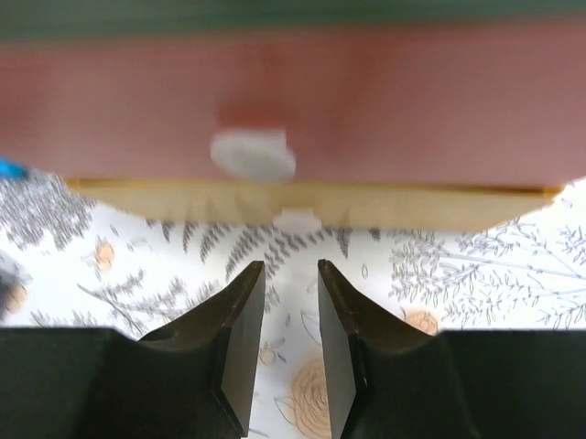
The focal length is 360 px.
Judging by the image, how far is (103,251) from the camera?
216 millimetres

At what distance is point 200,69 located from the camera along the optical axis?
0.06 meters

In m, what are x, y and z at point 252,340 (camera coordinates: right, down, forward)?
(-0.013, 0.036, 0.110)

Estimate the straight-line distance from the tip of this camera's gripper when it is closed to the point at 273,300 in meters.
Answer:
0.05

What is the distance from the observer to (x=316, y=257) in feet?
0.65

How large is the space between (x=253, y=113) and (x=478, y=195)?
0.262ft

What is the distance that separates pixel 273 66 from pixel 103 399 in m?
0.05

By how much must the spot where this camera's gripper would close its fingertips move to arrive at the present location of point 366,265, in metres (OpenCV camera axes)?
(0.041, 0.003, 0.043)

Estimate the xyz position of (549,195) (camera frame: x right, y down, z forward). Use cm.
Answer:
(8.0, -0.9, 11.1)

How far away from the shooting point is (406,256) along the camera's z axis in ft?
0.62

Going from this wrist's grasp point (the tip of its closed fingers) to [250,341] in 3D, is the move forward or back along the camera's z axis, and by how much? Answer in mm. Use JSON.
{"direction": "back", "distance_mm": 44}

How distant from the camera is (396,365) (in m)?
0.04

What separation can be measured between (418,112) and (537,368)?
0.173 ft

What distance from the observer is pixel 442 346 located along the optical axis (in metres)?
0.03

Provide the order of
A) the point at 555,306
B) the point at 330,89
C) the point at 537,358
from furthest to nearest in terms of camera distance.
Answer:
1. the point at 555,306
2. the point at 330,89
3. the point at 537,358

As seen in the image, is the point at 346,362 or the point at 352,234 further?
the point at 352,234

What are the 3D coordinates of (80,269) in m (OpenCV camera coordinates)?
(-0.129, 0.028, 0.216)

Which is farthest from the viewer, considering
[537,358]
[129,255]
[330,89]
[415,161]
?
[129,255]

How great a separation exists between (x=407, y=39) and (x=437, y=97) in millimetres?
17

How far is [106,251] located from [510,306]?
226 millimetres

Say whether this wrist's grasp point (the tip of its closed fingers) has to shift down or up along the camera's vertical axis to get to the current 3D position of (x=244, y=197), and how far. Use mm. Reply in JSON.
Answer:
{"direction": "up", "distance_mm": 30}

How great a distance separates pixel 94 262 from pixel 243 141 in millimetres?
172

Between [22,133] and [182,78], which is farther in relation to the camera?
[22,133]

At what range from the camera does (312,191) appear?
126mm

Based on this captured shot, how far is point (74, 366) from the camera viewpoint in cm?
3.2

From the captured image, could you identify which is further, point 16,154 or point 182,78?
point 16,154

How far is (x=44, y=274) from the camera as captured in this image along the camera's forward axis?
0.22m
